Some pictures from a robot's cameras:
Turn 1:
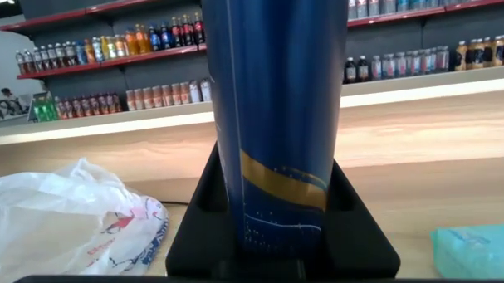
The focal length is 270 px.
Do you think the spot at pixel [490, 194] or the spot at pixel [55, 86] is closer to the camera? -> spot at pixel [490, 194]
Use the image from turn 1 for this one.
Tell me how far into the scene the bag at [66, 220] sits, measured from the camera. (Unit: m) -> 0.426
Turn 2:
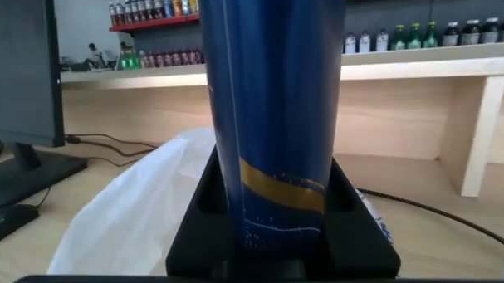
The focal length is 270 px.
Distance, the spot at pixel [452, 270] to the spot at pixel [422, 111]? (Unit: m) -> 0.236
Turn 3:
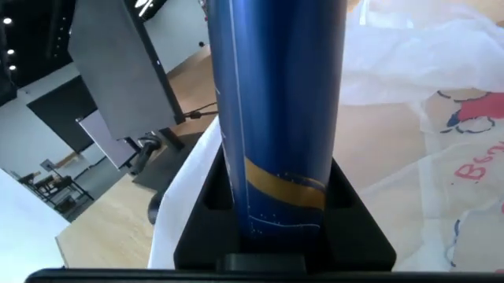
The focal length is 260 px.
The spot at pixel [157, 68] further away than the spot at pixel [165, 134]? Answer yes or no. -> No
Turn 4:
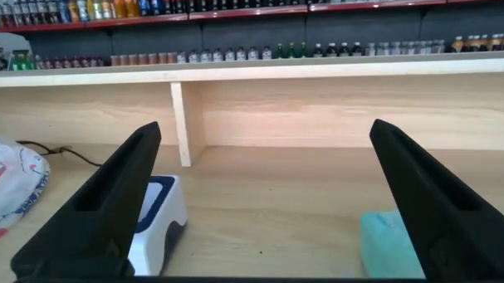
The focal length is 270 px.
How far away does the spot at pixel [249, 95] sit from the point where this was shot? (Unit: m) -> 0.483
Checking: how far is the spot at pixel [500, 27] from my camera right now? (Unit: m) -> 1.716
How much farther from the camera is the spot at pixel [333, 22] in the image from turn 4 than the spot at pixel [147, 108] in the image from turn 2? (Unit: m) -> 1.268
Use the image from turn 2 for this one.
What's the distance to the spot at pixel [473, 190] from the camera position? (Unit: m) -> 0.326
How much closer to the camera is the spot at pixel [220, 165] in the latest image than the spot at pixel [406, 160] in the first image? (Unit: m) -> 0.075
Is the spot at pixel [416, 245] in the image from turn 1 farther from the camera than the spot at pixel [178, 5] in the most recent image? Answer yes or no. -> No
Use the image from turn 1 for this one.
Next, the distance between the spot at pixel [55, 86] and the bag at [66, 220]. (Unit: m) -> 2.311
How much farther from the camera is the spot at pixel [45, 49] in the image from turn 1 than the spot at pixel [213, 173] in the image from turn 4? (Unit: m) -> 1.466
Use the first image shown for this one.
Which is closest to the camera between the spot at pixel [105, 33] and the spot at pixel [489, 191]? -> spot at pixel [489, 191]
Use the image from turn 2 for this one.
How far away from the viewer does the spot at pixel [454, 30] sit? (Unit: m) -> 1.499
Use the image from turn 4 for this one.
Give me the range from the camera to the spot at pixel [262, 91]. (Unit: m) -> 0.477
